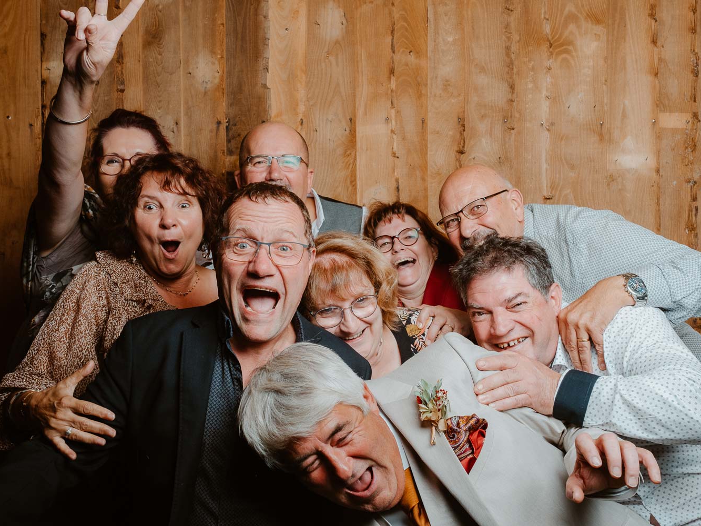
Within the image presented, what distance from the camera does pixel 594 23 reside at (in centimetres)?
340

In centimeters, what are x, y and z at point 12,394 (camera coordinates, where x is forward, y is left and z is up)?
(202, 113, -44)

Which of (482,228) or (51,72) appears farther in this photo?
(51,72)

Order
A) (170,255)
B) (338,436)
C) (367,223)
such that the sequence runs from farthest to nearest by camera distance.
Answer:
1. (367,223)
2. (170,255)
3. (338,436)

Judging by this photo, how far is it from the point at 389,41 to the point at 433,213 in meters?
1.03

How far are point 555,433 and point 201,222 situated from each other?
4.95ft

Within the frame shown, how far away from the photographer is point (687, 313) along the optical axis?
2.35 m

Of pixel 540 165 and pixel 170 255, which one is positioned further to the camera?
pixel 540 165

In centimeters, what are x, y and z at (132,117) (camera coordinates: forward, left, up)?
(284, 103, 69)

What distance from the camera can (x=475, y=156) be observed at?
137 inches

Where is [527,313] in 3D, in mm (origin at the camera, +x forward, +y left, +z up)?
(1999, -592, -170)

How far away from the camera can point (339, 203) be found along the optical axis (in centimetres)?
321

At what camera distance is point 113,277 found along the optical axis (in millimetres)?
2244

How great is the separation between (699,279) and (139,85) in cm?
307

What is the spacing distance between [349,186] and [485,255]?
1592mm

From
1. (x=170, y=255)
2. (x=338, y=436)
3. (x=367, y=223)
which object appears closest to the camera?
(x=338, y=436)

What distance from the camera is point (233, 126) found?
11.5 feet

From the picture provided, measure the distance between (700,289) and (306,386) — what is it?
5.47ft

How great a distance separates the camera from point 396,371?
6.26 feet

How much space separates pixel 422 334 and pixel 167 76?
2.21 m

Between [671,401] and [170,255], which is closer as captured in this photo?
[671,401]

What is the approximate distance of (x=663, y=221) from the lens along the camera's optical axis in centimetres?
340

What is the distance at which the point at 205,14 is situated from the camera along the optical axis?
3507mm
